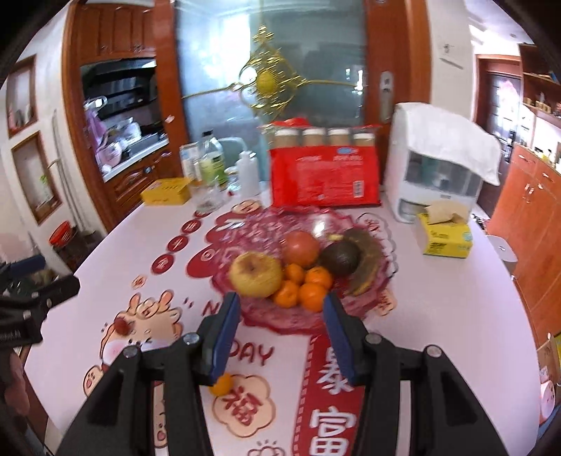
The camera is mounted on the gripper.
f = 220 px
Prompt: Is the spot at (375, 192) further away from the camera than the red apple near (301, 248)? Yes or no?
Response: Yes.

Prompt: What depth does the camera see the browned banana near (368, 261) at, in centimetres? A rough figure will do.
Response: 29 cm.

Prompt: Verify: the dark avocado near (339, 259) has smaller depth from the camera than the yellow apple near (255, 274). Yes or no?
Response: No.

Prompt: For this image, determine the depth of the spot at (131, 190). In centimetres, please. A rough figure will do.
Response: 125 cm.

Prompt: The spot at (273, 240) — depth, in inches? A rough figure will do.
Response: 16 in.

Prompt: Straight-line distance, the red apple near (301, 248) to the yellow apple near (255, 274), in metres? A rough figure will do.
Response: 0.11 m.

